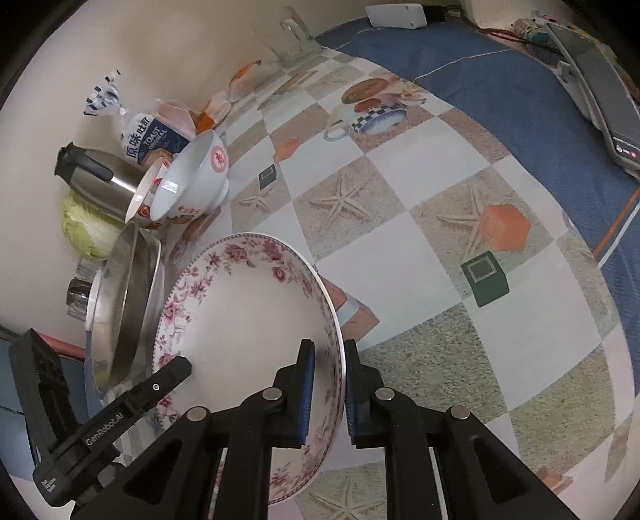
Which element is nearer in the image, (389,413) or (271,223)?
(389,413)

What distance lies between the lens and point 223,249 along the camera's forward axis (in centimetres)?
16.8

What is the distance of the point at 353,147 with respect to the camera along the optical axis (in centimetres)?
17.0

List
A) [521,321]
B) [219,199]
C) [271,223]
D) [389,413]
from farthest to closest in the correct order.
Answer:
[219,199]
[271,223]
[521,321]
[389,413]

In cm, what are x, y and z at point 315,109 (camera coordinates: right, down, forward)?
(-1.0, -18.1, 21.3)

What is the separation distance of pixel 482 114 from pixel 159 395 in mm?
316

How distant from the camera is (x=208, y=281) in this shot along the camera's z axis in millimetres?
182

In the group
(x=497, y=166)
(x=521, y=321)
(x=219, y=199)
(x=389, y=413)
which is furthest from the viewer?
(x=219, y=199)

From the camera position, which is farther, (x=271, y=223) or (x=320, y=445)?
(x=271, y=223)

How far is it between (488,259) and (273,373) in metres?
0.138

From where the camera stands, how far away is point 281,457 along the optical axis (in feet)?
0.364

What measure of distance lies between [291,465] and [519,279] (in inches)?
5.95

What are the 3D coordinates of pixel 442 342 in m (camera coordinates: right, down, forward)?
(0.057, 0.029, 0.106)

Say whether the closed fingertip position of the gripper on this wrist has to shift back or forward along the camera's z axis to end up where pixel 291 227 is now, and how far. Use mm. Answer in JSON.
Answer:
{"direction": "forward", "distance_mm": 45}

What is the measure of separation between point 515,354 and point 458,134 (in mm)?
144

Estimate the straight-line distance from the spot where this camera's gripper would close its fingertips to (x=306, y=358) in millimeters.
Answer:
31

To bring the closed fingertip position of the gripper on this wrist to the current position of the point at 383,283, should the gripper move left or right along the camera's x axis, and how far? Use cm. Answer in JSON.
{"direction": "right", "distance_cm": 3.1}

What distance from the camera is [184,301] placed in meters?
0.185

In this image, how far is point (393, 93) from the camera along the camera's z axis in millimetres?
171

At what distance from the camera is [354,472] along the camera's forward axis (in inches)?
4.08

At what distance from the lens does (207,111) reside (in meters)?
0.320

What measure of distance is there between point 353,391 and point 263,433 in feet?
0.115

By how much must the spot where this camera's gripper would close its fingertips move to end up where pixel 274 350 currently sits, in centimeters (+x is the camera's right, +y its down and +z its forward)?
(-3.2, 0.6, 1.6)

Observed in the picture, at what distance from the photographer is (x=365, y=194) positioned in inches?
5.97

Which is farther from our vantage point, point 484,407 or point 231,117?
point 231,117

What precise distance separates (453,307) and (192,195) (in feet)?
0.710

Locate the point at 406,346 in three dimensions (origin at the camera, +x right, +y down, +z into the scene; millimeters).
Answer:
(41, 32, 115)
